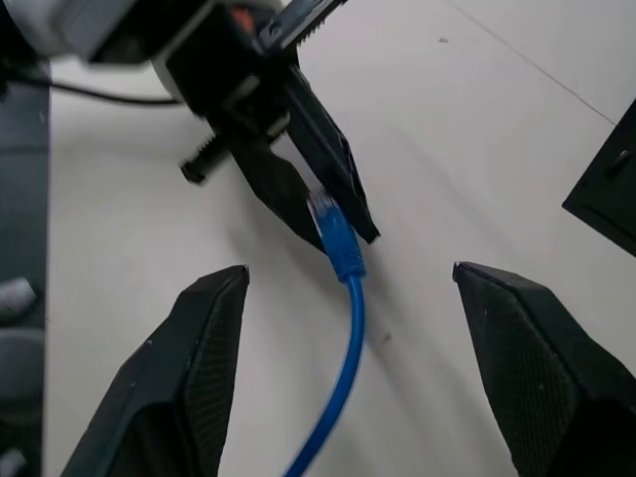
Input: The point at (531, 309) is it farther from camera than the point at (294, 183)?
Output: no
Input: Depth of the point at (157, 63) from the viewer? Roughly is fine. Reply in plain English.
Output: Roughly 15 centimetres.
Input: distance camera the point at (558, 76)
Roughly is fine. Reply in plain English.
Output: Approximately 32 centimetres.
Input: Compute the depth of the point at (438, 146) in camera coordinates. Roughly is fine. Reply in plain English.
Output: The camera is 27 centimetres from the point at (438, 146).
